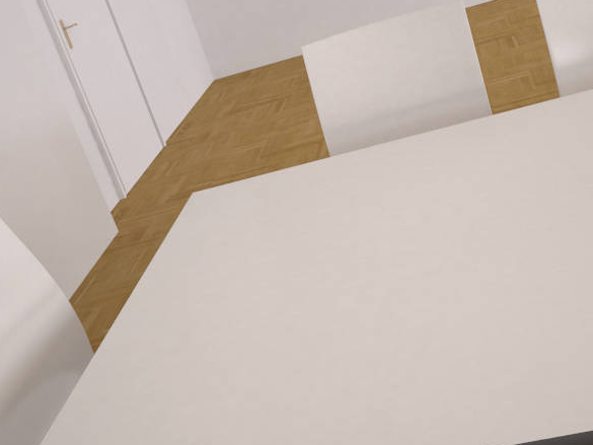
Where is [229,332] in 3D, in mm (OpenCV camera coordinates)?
(-114, 188, 1552)

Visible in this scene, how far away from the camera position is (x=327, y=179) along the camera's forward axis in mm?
2084

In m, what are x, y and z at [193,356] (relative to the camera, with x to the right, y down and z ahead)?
(-0.17, 0.22, 1.52)

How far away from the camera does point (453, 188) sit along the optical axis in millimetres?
1807

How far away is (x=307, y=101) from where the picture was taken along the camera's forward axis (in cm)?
567

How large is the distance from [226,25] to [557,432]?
20.6ft

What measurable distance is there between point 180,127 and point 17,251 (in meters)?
4.20

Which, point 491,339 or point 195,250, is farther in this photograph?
point 195,250

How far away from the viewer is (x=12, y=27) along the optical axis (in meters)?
3.97

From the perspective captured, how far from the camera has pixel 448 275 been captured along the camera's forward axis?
4.88 ft

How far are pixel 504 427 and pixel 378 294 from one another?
1.45ft

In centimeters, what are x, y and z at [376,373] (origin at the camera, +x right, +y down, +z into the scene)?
(11, 21, 129)

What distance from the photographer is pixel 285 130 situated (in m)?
5.24

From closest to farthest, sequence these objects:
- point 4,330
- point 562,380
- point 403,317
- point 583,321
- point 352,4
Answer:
point 562,380 < point 583,321 < point 403,317 < point 4,330 < point 352,4

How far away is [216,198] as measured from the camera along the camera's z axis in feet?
7.28

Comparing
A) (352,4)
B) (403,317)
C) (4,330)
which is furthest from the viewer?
(352,4)

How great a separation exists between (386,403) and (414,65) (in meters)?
1.47

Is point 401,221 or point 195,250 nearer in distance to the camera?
point 401,221

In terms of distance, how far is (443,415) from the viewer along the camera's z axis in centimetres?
116

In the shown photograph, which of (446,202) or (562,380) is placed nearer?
(562,380)

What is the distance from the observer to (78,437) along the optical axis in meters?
1.40

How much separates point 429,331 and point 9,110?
289 cm

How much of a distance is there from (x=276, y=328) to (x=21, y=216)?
2454 mm
